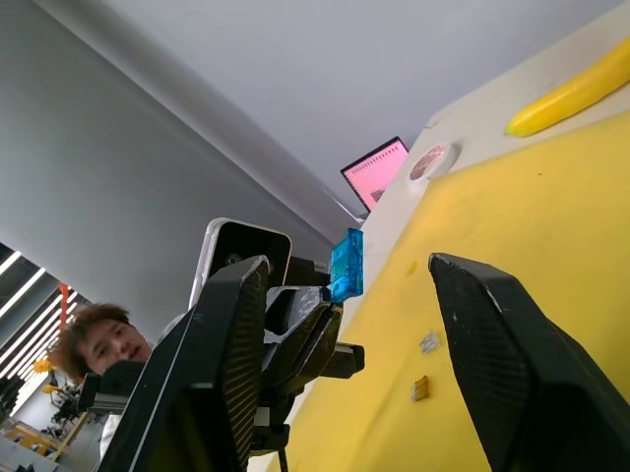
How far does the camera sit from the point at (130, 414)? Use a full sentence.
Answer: In this image, the depth of the point at (130, 414) is roughly 2.4 inches.
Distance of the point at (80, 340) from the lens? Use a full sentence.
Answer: From the lens, the point at (80, 340) is about 41.8 inches away.
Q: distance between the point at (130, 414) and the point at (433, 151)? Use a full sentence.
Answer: The vector from the point at (130, 414) to the point at (433, 151) has a length of 28.4 inches.
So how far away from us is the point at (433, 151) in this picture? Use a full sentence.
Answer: In this image, the depth of the point at (433, 151) is roughly 28.1 inches.
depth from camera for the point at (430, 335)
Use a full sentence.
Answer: From the lens, the point at (430, 335) is about 14.1 inches away.
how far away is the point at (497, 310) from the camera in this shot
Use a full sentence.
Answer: Measured from the camera, the point at (497, 310) is 2.7 inches away.
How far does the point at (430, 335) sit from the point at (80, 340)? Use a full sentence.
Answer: Measured point to point, the point at (80, 340) and the point at (430, 335) are 41.2 inches apart.
